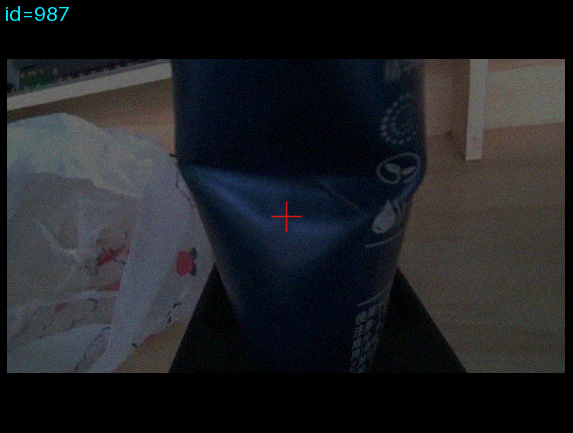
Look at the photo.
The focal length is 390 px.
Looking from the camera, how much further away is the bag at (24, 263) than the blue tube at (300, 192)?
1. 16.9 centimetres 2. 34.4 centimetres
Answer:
2. 34.4 centimetres
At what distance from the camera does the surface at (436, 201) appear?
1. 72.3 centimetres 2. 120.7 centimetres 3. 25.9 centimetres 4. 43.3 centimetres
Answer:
4. 43.3 centimetres
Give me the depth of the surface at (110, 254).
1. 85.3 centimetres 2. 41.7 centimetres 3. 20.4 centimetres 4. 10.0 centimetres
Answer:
2. 41.7 centimetres
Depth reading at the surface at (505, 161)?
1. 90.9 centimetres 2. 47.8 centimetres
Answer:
2. 47.8 centimetres
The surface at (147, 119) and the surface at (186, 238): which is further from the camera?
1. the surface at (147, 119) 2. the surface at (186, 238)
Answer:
1. the surface at (147, 119)
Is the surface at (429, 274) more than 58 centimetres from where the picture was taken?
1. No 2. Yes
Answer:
1. No
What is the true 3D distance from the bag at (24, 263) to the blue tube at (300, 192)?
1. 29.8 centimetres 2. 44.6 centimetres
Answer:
2. 44.6 centimetres
